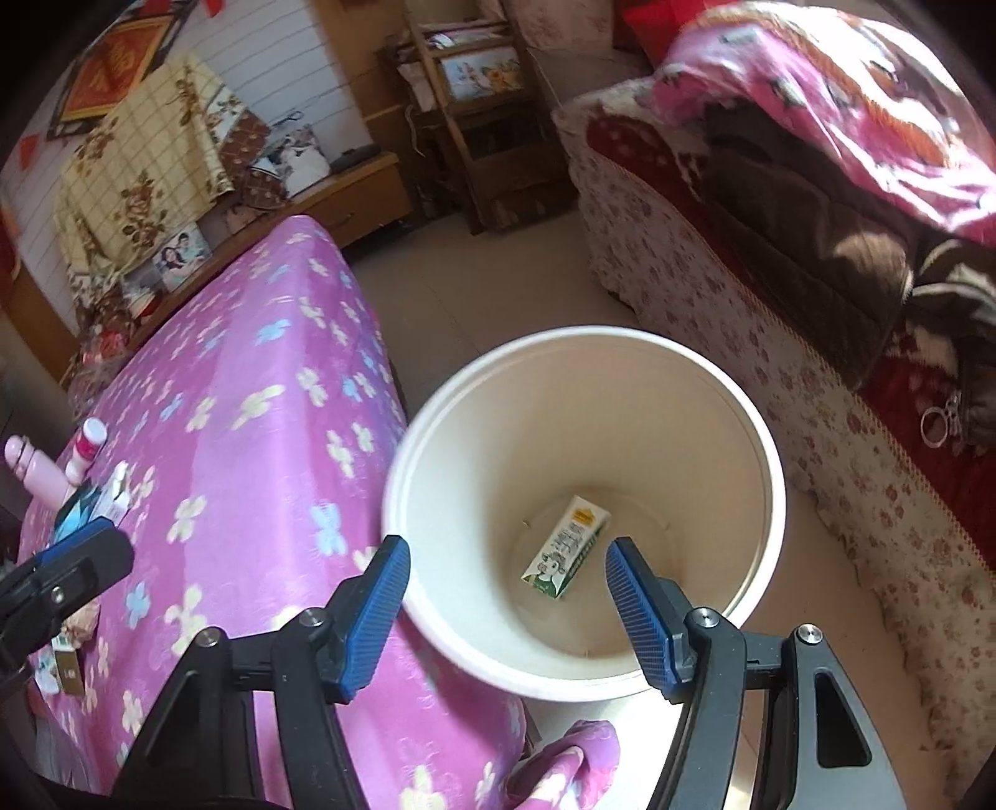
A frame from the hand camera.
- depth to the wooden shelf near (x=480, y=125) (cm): 96
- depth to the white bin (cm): 19
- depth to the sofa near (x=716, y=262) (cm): 40
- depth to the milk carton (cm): 42
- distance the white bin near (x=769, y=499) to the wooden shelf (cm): 135
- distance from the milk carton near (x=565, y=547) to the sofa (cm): 40
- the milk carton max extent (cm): 12
